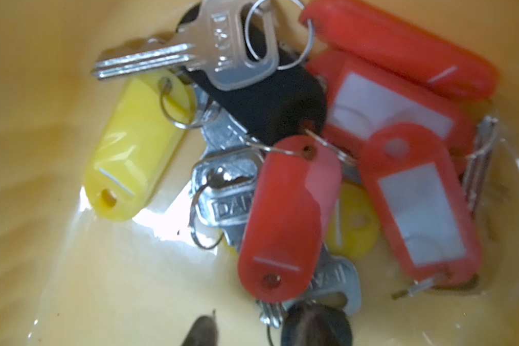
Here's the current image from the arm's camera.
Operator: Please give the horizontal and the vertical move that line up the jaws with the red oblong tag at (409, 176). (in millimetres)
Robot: 38 millimetres to the right, 37 millimetres up.
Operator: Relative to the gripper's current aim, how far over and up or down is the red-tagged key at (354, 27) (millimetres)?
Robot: 24 millimetres to the right, 69 millimetres up.
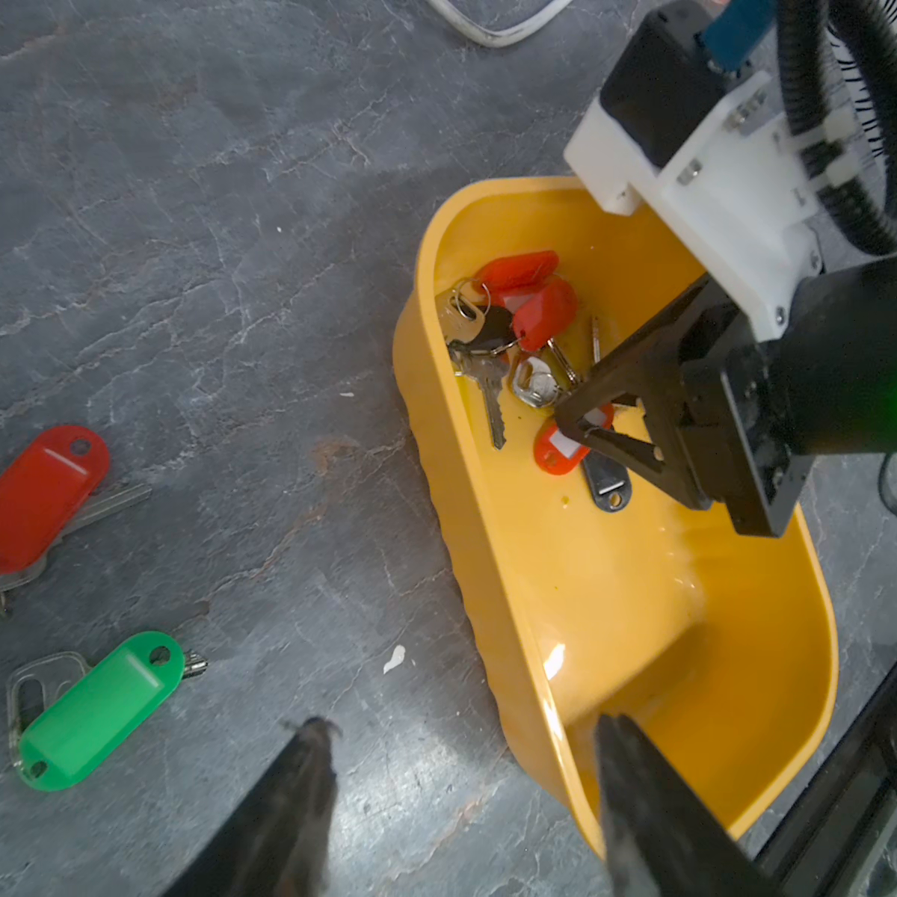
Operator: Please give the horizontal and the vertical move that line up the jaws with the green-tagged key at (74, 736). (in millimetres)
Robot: 119 millimetres to the left, 52 millimetres down.
